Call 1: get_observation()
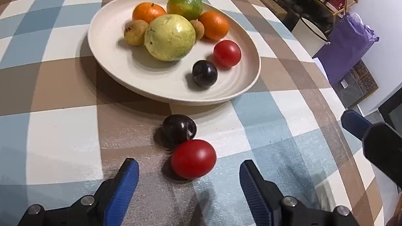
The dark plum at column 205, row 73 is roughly 31 millimeters across.
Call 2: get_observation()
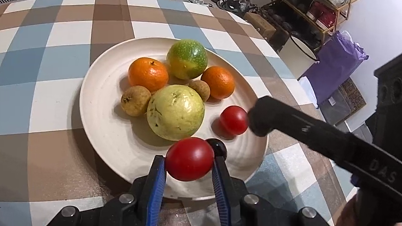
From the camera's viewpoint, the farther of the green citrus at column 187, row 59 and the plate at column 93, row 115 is the green citrus.
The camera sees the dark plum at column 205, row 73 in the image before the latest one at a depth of 208 millimeters.
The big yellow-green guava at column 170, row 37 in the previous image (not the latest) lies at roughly 191 millimeters from the camera.
